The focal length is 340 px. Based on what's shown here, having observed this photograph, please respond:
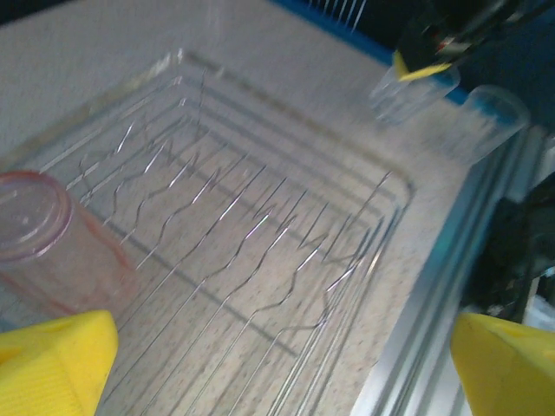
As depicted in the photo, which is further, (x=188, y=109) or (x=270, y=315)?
(x=188, y=109)

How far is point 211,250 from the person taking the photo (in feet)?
1.242

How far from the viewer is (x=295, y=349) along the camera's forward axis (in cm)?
33.8

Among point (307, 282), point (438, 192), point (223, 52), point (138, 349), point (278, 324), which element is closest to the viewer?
point (138, 349)

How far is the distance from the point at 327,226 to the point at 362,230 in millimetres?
45

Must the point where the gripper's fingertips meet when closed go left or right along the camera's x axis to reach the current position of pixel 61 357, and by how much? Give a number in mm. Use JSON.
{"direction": "left", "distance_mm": 48}

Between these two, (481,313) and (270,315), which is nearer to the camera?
(270,315)

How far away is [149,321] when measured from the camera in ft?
1.079

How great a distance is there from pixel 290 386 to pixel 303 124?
1.161 ft

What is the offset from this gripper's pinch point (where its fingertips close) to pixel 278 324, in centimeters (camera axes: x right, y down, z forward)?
(0.0, 8.7, 25.5)

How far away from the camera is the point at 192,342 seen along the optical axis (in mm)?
326

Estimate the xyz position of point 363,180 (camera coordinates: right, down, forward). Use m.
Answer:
(0.120, -0.037, 0.471)

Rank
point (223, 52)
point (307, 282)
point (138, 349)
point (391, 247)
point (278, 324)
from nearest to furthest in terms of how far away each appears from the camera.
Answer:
1. point (138, 349)
2. point (278, 324)
3. point (307, 282)
4. point (391, 247)
5. point (223, 52)

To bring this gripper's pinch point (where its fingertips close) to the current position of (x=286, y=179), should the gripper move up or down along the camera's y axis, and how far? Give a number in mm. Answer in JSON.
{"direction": "up", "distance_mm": 71}

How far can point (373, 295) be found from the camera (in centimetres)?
38.3

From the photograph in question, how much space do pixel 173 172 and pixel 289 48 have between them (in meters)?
0.342

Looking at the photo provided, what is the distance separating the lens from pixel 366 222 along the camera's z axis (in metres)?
0.434

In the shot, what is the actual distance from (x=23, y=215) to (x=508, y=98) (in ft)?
2.370

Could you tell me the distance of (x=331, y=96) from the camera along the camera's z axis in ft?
1.828

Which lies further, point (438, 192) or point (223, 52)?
point (223, 52)

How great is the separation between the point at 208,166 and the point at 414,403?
0.350 meters

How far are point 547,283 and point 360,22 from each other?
55.7cm

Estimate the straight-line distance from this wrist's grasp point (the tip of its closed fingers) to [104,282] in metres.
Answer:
0.222

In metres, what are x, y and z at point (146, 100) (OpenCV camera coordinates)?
(-0.187, -0.154, 0.482)

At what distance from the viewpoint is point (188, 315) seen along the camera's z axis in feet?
1.109

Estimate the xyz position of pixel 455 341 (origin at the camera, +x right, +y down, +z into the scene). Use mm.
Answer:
(49, 37, 92)

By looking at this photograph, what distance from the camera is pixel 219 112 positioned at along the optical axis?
49.5cm
